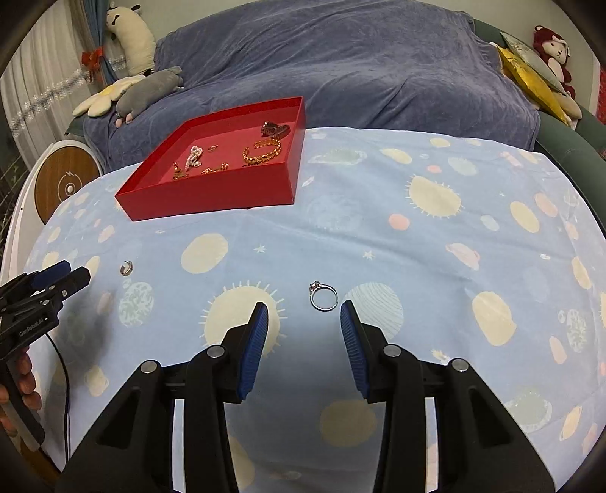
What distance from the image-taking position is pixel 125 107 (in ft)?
2.551

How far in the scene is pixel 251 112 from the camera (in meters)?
0.372

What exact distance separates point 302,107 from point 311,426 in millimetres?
384

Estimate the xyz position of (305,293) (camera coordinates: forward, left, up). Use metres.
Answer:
(0.174, -0.001, -0.036)

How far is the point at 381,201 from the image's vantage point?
0.737ft

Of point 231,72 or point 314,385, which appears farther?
point 231,72

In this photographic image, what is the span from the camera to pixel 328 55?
2.674ft

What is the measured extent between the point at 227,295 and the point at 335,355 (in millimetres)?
97

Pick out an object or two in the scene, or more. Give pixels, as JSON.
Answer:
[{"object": "silver ring", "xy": [323, 296]}]

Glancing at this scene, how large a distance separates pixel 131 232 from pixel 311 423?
0.303 meters

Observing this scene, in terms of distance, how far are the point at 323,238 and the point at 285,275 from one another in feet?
0.156

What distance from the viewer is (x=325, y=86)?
0.653m

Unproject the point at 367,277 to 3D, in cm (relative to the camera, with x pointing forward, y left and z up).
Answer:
(17.6, -5.0, -2.4)

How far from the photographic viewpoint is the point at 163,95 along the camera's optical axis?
2.965 feet

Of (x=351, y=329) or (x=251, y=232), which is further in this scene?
(x=251, y=232)

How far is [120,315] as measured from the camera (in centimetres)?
17.3

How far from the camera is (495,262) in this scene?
0.527ft

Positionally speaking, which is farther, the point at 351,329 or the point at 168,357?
the point at 168,357
